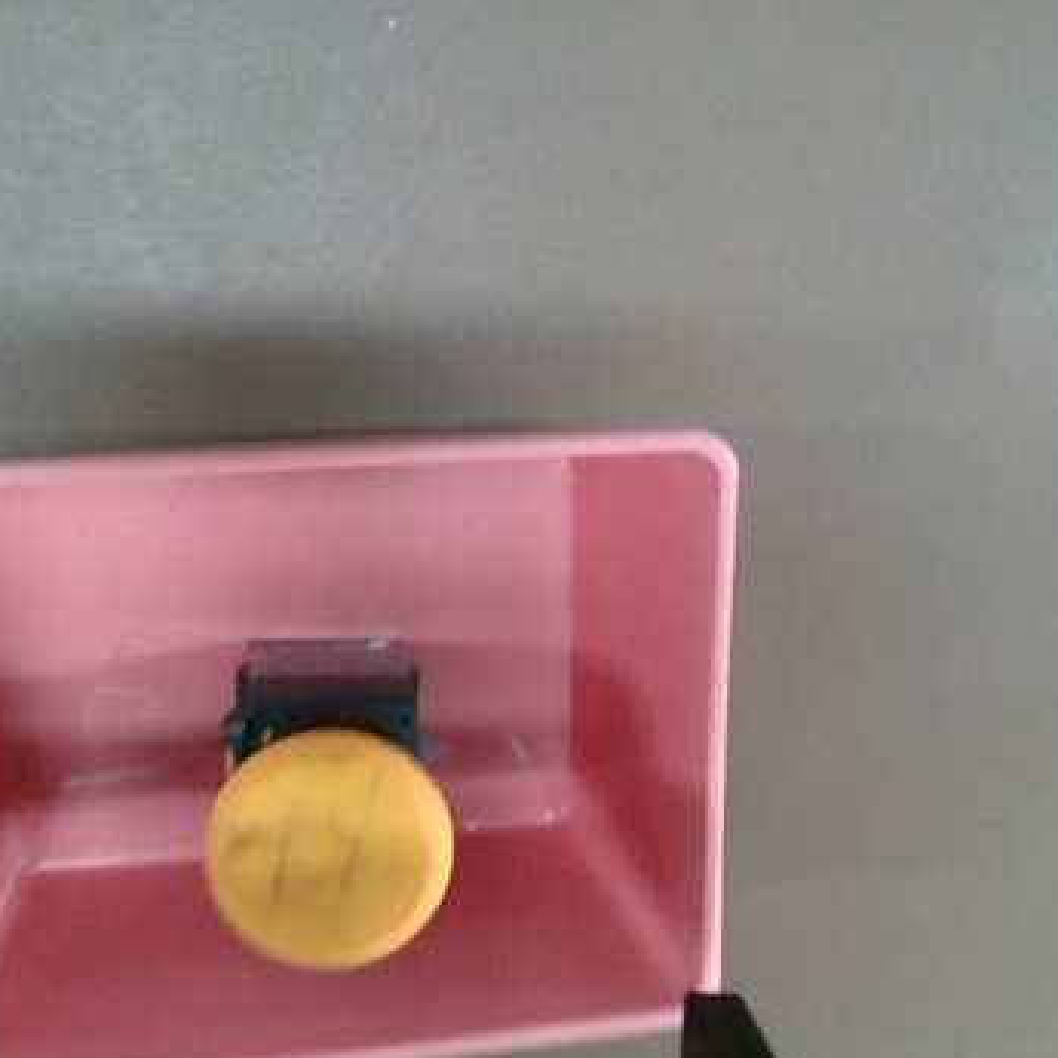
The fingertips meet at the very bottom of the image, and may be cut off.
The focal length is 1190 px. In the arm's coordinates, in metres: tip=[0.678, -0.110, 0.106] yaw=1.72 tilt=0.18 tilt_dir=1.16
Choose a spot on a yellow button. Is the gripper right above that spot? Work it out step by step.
Yellow button: at (329, 829)
Going straight down, the gripper lands at: (329, 938)
Offset right in the image ≈ 0.001 m
Offset up in the image ≈ 0.018 m
Image right, in the arm's axes = (cos(yaw), sin(yaw)) = (cos(1.72), sin(1.72)) = (-0.149, 0.989)
Image up, in the arm's axes = (-sin(yaw), cos(yaw)) = (-0.989, -0.149)
Move = offset right × image right + offset up × image up = 0.001 × (-0.149, 0.989) + 0.018 × (-0.989, -0.149) = (-0.018, -0.002) m
New position = tip + move = (0.678, -0.110) + (-0.018, -0.002) = (0.660, -0.112) m
Length of the move = √((-0.018)² + (-0.002)²) = 0.018 m
Lined up (within 0.02 m)? 0.018 < 0.02, so yes
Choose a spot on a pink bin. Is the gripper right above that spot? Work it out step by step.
Pink bin: at (35, 630)
Going straight down, the gripper lands at: (329, 938)
Offset right in the image ≈ -0.053 m
Offset up in the image ≈ 0.034 m
Image right, in the arm's axes = (cos(yaw), sin(yaw)) = (cos(1.72), sin(1.72)) = (-0.149, 0.989)
Image up, in the arm's axes = (-sin(yaw), cos(yaw)) = (-0.989, -0.149)
Move = offset right × image right + offset up × image up = -0.053 × (-0.149, 0.989) + 0.034 × (-0.989, -0.149) = (-0.026, -0.057) m
New position = tip + move = (0.678, -0.110) + (-0.026, -0.057) = (0.652, -0.167) m
Length of the move = √((-0.026)² + (-0.057)²) = 0.063 m
Lined up (within 0.02 m)? 0.063 ≥ 0.02, so no
